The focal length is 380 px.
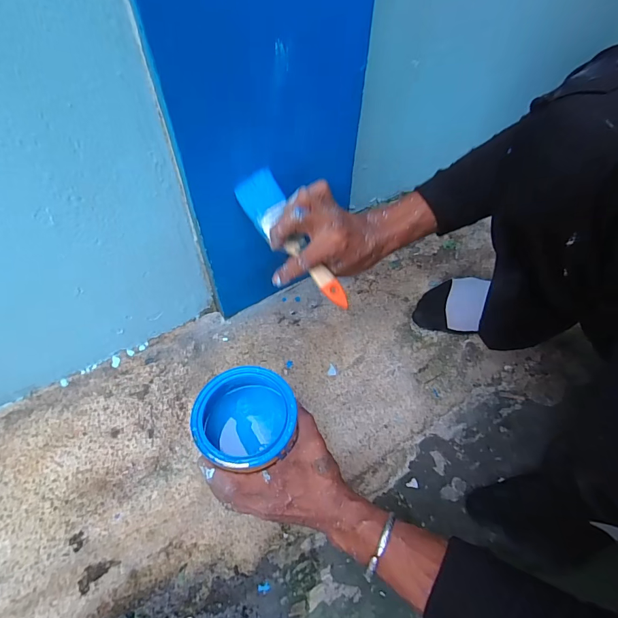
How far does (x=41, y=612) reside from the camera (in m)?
0.41

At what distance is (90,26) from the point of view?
295 millimetres

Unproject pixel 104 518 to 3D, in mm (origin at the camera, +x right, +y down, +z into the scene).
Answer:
(-246, 251, 460)

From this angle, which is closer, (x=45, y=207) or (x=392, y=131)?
(x=45, y=207)

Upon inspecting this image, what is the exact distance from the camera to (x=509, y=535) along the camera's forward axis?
17.95 inches

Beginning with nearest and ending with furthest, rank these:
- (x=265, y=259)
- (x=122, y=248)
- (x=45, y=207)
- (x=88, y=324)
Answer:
1. (x=45, y=207)
2. (x=122, y=248)
3. (x=88, y=324)
4. (x=265, y=259)

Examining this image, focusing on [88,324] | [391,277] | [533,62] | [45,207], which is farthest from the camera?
[533,62]

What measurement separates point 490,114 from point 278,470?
94.1 cm

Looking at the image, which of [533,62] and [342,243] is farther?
[533,62]

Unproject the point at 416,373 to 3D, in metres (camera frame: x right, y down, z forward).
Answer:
(0.162, 0.098, 0.578)

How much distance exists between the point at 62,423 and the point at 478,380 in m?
0.61

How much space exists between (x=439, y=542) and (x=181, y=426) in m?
0.35

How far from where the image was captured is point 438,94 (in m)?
0.88

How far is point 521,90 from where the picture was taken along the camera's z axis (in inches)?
34.37

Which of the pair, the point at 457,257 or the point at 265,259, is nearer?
the point at 265,259

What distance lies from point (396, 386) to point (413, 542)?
23.4 centimetres

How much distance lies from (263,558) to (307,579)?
56 mm

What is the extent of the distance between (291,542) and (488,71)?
1.00 m

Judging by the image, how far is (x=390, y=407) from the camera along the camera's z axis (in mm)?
553

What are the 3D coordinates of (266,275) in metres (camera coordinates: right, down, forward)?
(-0.069, -0.055, 0.618)

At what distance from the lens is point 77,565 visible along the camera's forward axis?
43.1 centimetres

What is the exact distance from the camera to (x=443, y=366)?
1.940ft

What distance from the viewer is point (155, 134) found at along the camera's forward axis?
37.9 centimetres
